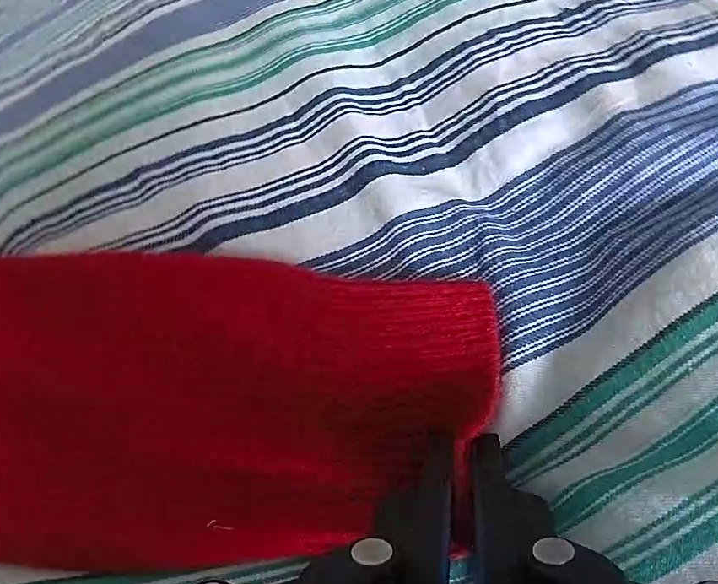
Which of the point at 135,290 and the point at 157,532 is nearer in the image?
the point at 157,532

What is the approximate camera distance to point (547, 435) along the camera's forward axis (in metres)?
0.101

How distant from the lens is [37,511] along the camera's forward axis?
0.111 m

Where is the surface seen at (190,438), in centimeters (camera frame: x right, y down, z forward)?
(-4.1, 3.4, 11.6)

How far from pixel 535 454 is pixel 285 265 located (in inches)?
3.05

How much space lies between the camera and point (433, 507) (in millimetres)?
86

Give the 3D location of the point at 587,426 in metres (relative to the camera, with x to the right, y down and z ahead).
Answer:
(0.047, 0.029, 0.099)

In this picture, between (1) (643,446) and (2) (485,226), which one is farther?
(2) (485,226)

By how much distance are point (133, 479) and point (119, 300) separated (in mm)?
49

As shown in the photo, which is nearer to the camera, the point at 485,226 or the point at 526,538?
the point at 526,538

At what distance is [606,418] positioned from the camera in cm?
9.8

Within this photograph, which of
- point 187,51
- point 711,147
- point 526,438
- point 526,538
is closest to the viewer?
point 526,538

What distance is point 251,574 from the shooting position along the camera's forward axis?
0.337 feet

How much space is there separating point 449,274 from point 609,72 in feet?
0.311

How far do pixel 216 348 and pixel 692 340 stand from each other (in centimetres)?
11.2

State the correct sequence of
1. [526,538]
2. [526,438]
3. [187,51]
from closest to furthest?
1. [526,538]
2. [526,438]
3. [187,51]

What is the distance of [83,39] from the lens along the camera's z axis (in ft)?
0.903

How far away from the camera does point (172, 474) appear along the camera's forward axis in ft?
0.372

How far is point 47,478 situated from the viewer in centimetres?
11.6

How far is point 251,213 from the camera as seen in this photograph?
5.90 inches

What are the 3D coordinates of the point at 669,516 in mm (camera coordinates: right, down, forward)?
(61, 45, 83)

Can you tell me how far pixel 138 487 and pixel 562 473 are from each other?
3.87 inches

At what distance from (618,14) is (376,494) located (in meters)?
0.189
